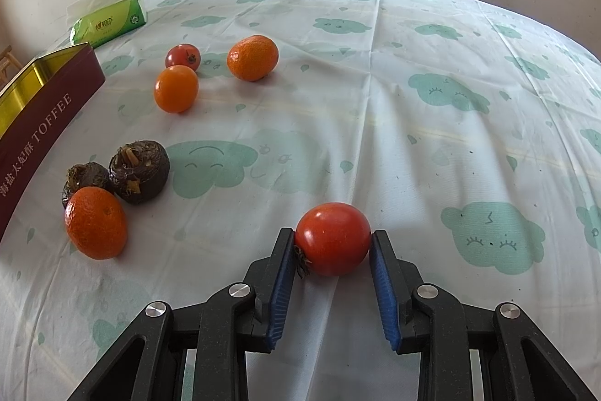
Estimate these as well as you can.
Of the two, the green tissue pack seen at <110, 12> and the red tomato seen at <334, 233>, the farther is the green tissue pack.
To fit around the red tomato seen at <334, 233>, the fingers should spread 2.9 centimetres.
